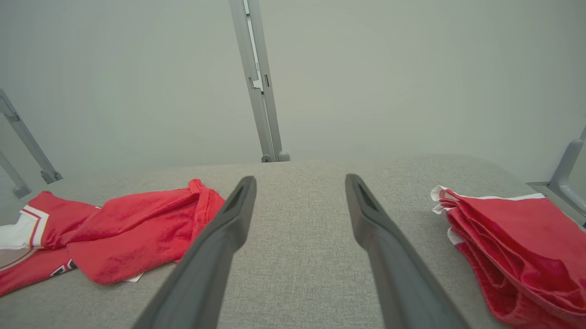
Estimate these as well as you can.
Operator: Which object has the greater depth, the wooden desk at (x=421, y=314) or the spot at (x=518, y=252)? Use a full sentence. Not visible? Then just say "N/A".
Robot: N/A
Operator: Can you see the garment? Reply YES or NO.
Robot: YES.
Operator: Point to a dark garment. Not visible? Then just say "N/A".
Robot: N/A
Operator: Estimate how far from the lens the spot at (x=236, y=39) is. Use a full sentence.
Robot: The spot at (x=236, y=39) appears at a camera distance of 63.4 centimetres.
